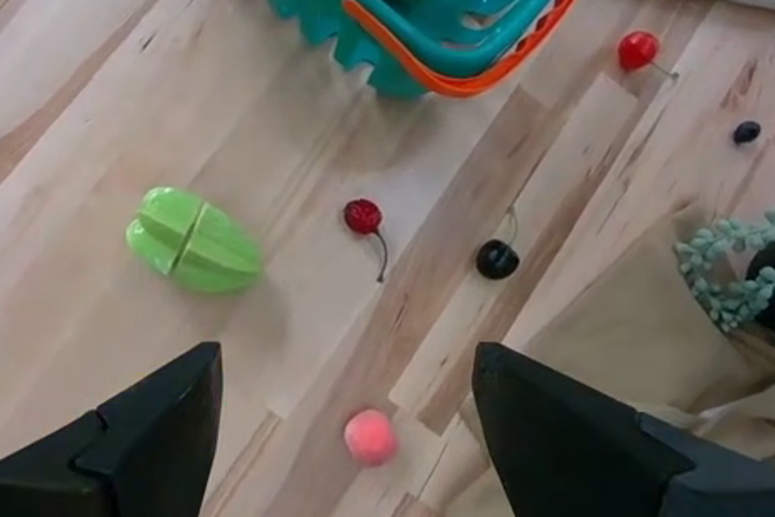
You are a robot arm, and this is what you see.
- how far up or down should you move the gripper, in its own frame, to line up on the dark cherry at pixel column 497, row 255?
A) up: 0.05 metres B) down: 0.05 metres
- B
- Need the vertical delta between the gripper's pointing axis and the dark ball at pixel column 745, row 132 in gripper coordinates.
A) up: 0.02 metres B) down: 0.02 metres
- A
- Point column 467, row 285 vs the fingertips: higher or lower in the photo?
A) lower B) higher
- B
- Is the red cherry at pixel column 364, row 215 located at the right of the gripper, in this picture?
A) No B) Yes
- B
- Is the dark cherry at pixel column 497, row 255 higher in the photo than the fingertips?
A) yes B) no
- A
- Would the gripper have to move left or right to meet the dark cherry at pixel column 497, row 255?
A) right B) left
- A
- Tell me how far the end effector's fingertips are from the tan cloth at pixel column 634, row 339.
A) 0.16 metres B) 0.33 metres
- B
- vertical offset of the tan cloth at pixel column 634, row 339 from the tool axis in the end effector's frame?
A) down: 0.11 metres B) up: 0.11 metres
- A
